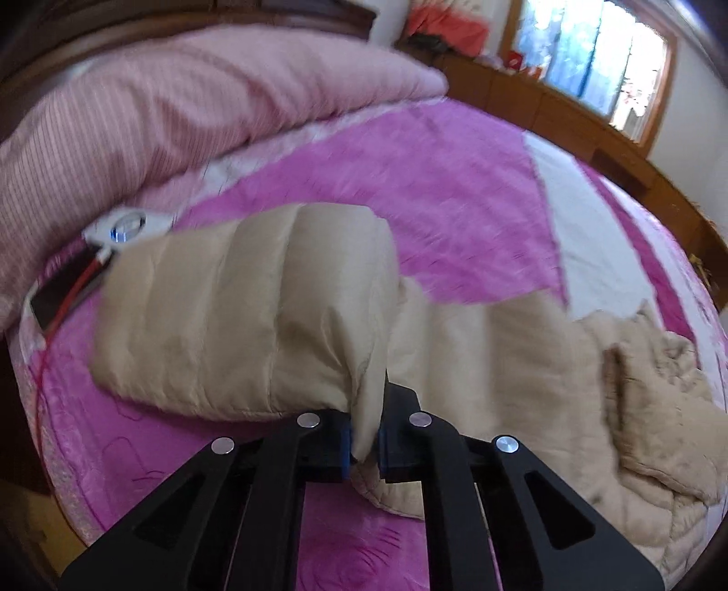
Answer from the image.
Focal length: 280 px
The range offset of point column 569, row 145 beyond point column 254, row 233 is 1252 mm.
The range offset of point column 468, row 212 beyond point column 374, row 497 is 232 mm.
The range offset of point column 557, row 278 beyond point column 293, row 266 is 168 mm.
A straight line from point column 293, row 266 to point column 569, row 145 would be 2263 mm long.
Relative to the camera, point column 319, row 413 sits at a depth of 83 mm.
Straight-line distance, point column 254, row 233 to point column 557, row 278: 334 mm.
